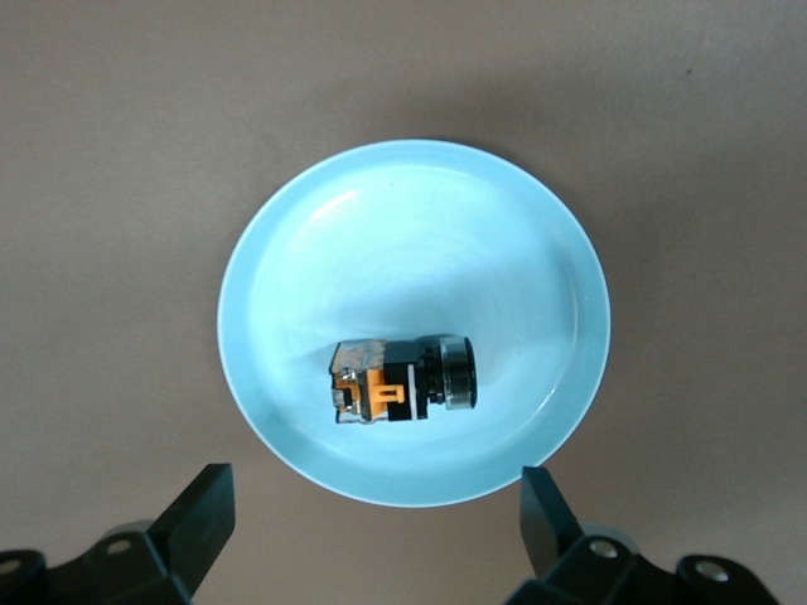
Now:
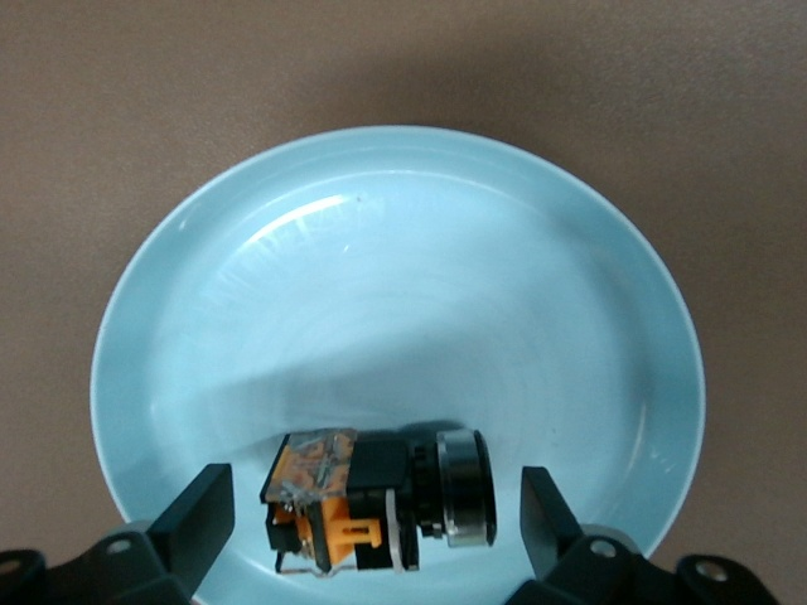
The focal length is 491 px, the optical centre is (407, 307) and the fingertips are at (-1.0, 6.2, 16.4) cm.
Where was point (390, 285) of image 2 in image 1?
[410, 241]
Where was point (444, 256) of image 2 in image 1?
[446, 223]
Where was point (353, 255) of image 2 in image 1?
[386, 221]
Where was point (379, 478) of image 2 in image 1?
[403, 358]
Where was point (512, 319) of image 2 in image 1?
[491, 266]
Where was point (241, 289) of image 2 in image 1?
[313, 242]
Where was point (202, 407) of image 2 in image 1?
[283, 323]
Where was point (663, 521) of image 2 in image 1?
[584, 399]
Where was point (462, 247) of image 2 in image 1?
[458, 217]
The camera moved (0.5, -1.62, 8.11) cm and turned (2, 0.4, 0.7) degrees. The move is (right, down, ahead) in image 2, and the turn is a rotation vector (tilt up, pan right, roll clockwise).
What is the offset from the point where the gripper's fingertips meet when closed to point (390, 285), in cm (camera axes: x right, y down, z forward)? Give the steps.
Same point in image 1: (410, 241)
Lens distortion: small
Corrected for the turn = (410, 241) rotated by (-2, -0.4, -0.7) degrees = (406, 258)
Parallax in y = 258 - 285 = -27 px
Pixels from centre = 258 - 307 = -49 px
Depth = (focal length · move down - pixels from centre · move ahead) / parallax = (491 · (-1.62) - (-49) · 8.11) / (-27) = (-795.42 - (-397.39)) / (-27) = -398.03 / (-27) = 14.7 cm
Right of the camera = (x - centre x) · depth / focal length = (390 - 407) · 14.7 / 491 = -0.5 cm
Down from the camera = (y - centre y) · depth / focal length = (285 - 307) · 14.7 / 491 = -0.7 cm
From the fingertips = (right, down, depth) - fingertips = (-0.5, -0.7, 14.7) - (-1.0, 6.2, 16.4) = (0.5, -6.9, -1.7) cm
Would the fingertips close on that exact spot? no
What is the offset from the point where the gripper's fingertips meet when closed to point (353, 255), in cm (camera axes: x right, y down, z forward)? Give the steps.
Same point in image 1: (386, 221)
Lens distortion: small
Corrected for the turn = (386, 221) rotated by (-2, -0.4, -0.7) degrees = (382, 239)
Parallax in x = 382 - 353 = 29 px
Pixels from centre = 382 - 407 = -25 px
Depth = (focal length · move right - pixels from centre · move ahead) / parallax = (491 · 0.5 - (-25) · 8.11) / 29 = (245.5 - (-202.75)) / 29 = 448.25 / 29 = 15.5 cm
Right of the camera = (x - centre x) · depth / focal length = (353 - 407) · 15.5 / 491 = -1.7 cm
Down from the camera = (y - centre y) · depth / focal length = (255 - 307) · 15.5 / 491 = -1.6 cm
From the fingertips = (right, down, depth) - fingertips = (-1.7, -1.6, 15.5) - (-1.0, 6.2, 16.4) = (-0.7, -7.8, -0.9) cm
Would the fingertips close on that exact spot? no
